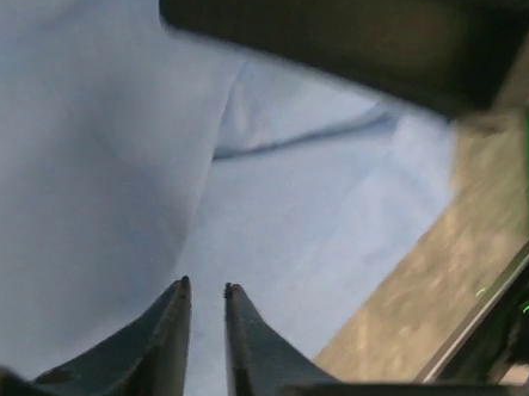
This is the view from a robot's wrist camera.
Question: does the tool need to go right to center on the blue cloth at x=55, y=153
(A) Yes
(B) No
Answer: B

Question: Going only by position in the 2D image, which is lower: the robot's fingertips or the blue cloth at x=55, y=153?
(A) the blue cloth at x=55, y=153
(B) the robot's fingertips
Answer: B

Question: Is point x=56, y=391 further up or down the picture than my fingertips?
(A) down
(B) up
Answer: A

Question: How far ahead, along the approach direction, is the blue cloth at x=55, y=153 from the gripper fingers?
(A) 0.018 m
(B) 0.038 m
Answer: B

